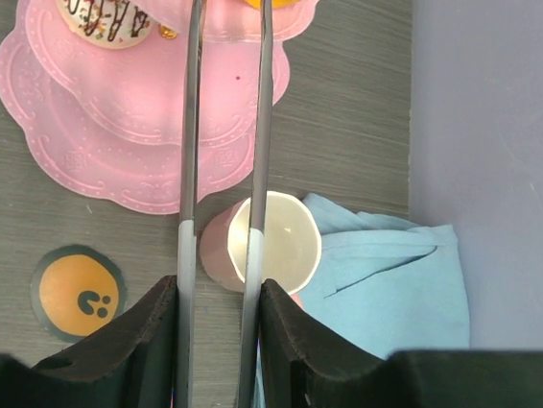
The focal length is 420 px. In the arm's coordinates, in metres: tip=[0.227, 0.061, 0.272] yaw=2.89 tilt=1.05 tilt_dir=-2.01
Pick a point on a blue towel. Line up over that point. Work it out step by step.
Blue towel: at (384, 292)
Where the gripper would land: (133, 293)
Offset right in the image ≈ 0.261 m
Offset up in the image ≈ 0.002 m
Image right, in the arm's axes = (cos(yaw), sin(yaw)) = (cos(2.89), sin(2.89)) = (-0.969, 0.249)
Image up, in the arm's axes = (-sin(yaw), cos(yaw)) = (-0.249, -0.969)
Move = offset right * image right + offset up * image up = 0.261 * (-0.969, 0.249) + 0.002 * (-0.249, -0.969) = (-0.253, 0.063) m
Goal = tip + move = (0.227, 0.061) + (-0.253, 0.063) = (-0.026, 0.124) m
Length of the move = sqrt((-0.253)^2 + 0.063^2) = 0.261 m
Lined up to begin with (within 0.02 m)? 0.261 >= 0.02, so no
